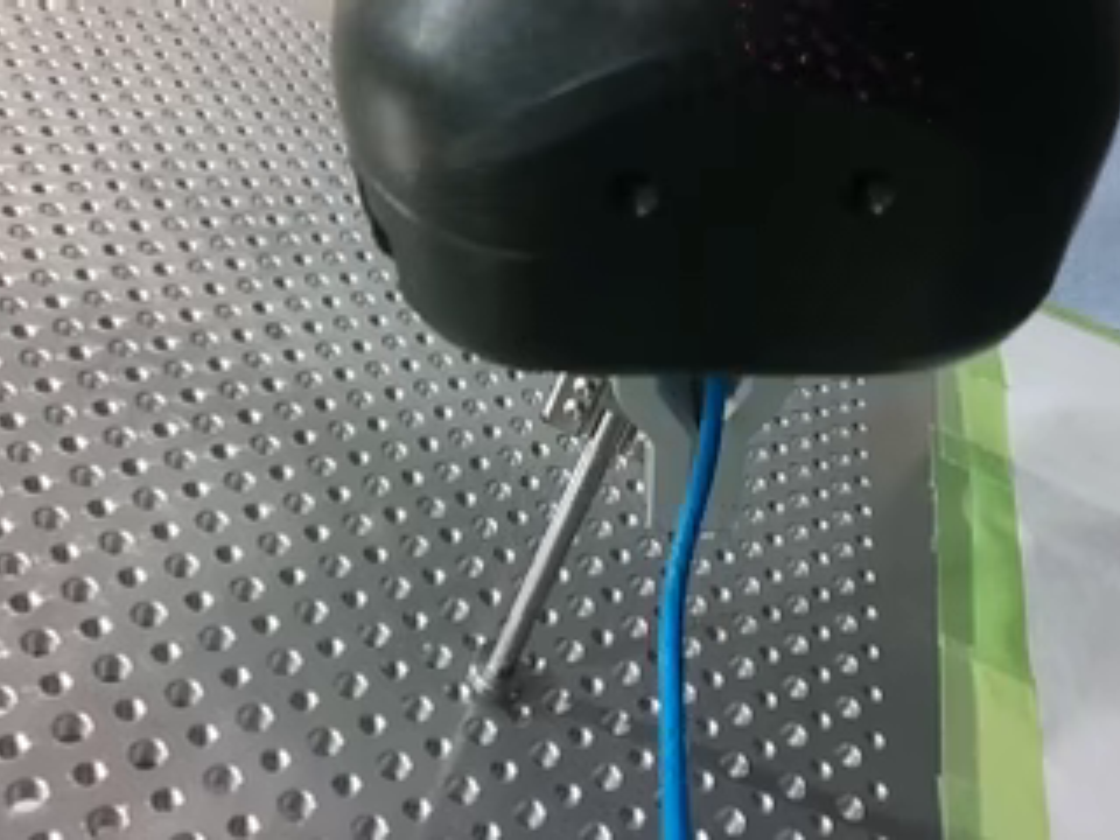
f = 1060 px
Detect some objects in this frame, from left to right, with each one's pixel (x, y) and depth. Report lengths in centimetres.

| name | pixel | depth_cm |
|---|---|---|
| metal rod | [610, 432] | 25.9 |
| green tape | [992, 736] | 38.6 |

